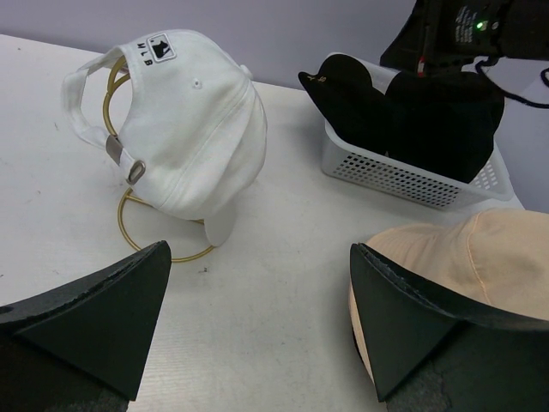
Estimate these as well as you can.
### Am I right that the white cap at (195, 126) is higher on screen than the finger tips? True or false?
True.

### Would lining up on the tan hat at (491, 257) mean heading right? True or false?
True.

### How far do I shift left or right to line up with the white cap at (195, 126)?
Left: 5.9 cm.

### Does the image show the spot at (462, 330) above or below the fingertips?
Below.

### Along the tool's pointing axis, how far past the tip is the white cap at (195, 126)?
13.9 cm.

